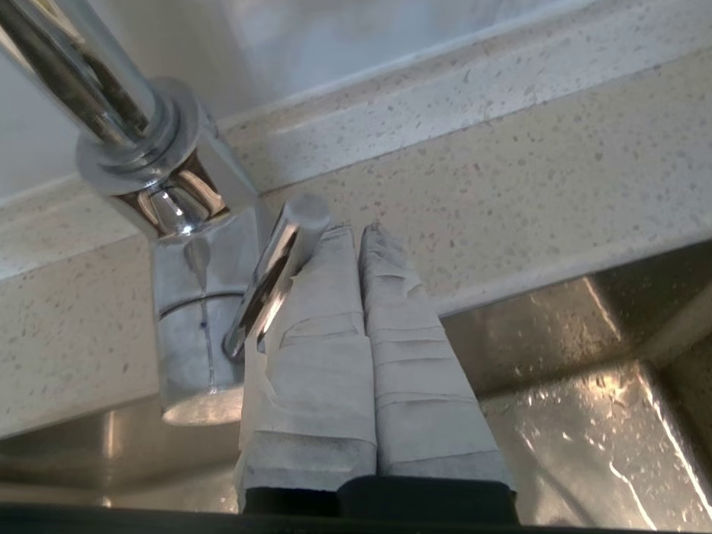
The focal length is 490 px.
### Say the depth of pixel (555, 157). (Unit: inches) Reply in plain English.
The distance between the lens and pixel (555, 157) is 9.7 in.

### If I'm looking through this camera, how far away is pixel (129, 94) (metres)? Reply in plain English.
The distance between the lens and pixel (129, 94) is 0.134 m.

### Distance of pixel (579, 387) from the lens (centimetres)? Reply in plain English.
Pixel (579, 387) lies at roughly 41.5 cm from the camera.

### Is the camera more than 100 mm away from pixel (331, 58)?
Yes

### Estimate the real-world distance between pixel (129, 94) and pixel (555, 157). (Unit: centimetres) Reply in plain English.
In the real scene, pixel (129, 94) and pixel (555, 157) are separated by 19.6 cm, point to point.

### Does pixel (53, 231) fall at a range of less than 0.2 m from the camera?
No

